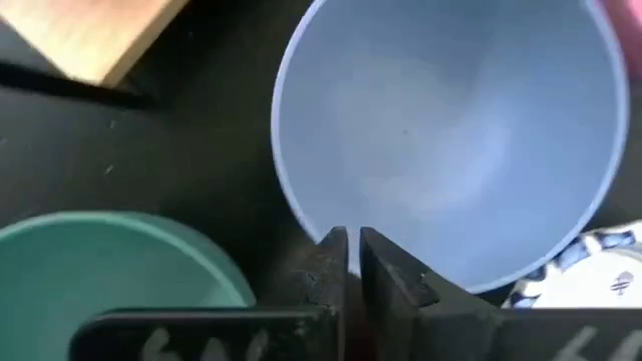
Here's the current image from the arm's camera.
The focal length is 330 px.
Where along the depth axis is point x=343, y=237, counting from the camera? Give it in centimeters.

9.6

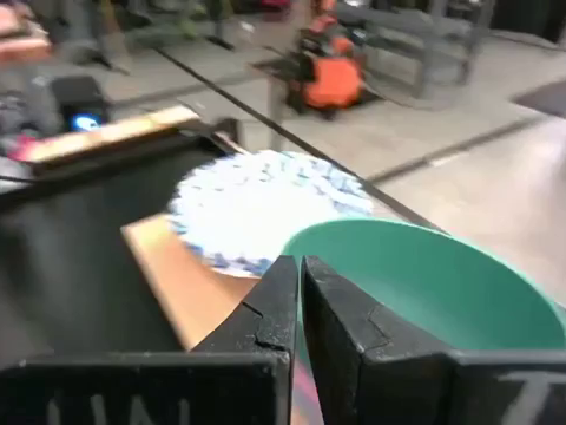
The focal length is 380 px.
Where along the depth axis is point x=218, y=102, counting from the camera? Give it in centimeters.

348.4

